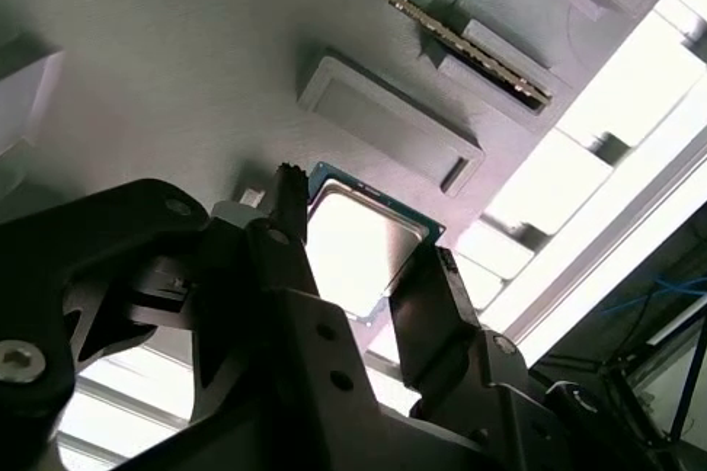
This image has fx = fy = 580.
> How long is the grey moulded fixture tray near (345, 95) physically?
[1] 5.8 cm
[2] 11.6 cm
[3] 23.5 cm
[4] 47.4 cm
[1]
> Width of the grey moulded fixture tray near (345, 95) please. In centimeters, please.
1.7 cm.
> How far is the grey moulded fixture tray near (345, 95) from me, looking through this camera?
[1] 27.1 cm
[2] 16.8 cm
[2]
